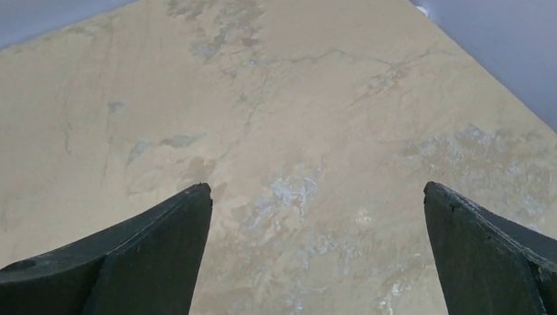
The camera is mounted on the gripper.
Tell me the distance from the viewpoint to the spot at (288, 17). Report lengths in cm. 44.7
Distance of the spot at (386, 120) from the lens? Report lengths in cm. 34.2
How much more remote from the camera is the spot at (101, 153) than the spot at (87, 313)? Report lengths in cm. 31.2
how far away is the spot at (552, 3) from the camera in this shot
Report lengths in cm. 27.4
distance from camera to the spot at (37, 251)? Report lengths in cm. 34.1
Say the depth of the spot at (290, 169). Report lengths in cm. 33.5
